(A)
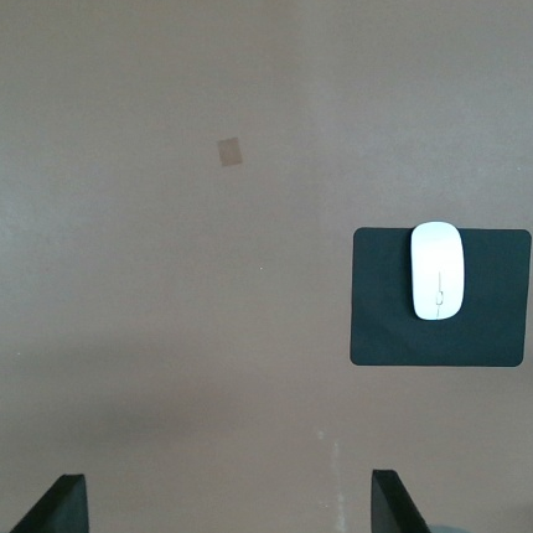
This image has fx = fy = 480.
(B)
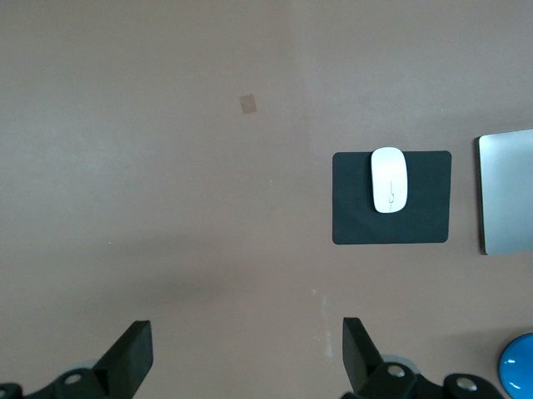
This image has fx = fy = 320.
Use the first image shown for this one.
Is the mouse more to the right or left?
Right.

